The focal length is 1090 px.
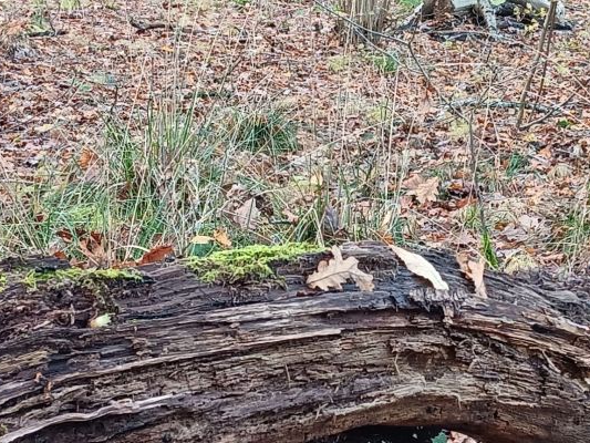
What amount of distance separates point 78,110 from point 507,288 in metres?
4.22

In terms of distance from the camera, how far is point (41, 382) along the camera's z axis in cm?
224

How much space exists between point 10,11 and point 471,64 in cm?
384

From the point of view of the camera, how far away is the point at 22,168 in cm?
525

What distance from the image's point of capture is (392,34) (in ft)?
28.5

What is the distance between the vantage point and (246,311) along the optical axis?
2.42m

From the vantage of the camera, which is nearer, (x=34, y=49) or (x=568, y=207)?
(x=568, y=207)

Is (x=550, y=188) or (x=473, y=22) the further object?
(x=473, y=22)

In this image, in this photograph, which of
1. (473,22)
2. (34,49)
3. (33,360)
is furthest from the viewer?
(473,22)

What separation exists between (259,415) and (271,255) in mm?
367

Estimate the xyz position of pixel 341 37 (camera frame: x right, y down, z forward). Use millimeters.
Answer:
(371, -1425, 8419)

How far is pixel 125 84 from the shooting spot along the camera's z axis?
5403 millimetres

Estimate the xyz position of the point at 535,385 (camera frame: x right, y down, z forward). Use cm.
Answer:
(61, 41, 271)

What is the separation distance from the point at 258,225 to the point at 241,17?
3.17 m

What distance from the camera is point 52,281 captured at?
2327 millimetres

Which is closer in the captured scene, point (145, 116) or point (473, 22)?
point (145, 116)

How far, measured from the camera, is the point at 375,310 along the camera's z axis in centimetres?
249

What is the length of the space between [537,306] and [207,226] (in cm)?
192

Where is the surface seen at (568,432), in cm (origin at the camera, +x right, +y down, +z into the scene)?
(73, 56, 286)

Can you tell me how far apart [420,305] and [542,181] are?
322 cm

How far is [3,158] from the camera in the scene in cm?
532

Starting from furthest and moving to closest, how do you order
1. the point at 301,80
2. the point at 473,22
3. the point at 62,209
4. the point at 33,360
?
the point at 473,22 → the point at 301,80 → the point at 62,209 → the point at 33,360

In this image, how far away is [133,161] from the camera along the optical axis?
4.57m
